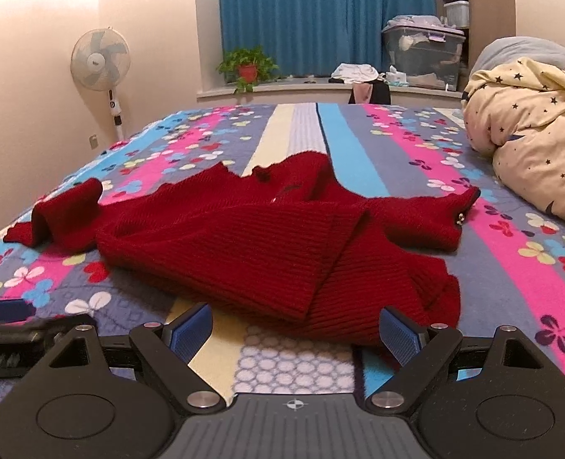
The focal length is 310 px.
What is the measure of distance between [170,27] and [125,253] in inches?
79.30

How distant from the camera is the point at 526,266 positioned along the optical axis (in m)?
0.355

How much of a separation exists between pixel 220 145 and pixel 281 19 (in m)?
1.921

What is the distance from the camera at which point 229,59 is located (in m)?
1.963

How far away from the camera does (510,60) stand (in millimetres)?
635

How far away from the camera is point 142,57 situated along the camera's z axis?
5.781 ft

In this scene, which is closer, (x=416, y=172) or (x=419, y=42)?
(x=416, y=172)

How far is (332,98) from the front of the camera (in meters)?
1.899

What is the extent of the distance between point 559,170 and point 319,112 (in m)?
1.013

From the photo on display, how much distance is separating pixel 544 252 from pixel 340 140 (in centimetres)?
65.2

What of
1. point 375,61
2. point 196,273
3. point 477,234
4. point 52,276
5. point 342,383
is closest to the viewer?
point 342,383

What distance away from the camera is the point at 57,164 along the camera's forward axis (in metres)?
1.564

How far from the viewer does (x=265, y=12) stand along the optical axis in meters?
2.123

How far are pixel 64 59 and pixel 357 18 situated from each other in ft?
7.148

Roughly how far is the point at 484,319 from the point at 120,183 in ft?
2.574

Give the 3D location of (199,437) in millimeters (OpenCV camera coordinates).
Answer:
(-15, 37, 46)

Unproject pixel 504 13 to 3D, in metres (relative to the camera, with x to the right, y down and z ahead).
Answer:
(1.506, -1.514, 1.355)

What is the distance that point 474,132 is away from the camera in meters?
0.677

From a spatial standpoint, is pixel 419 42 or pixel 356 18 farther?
pixel 356 18

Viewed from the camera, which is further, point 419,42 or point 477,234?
point 419,42

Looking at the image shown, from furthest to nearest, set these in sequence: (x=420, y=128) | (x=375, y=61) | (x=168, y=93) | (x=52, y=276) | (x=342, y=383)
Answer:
(x=375, y=61) > (x=168, y=93) > (x=420, y=128) > (x=52, y=276) > (x=342, y=383)

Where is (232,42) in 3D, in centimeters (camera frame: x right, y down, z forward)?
(-43.4, -155.9, 227.3)

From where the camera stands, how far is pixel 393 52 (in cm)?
195.5
